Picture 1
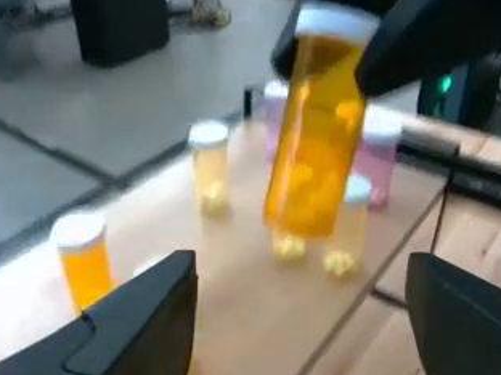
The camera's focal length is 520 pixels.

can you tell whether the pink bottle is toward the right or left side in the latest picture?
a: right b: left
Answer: a
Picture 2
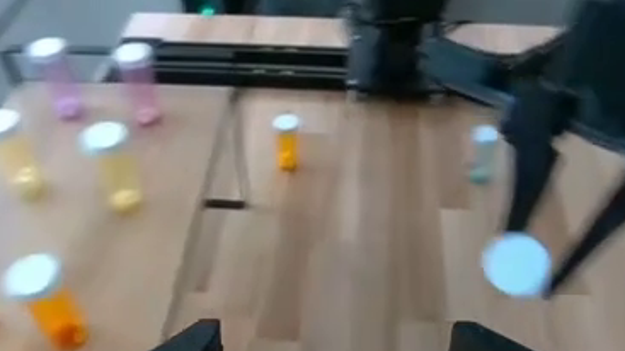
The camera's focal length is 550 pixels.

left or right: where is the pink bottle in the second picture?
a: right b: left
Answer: b
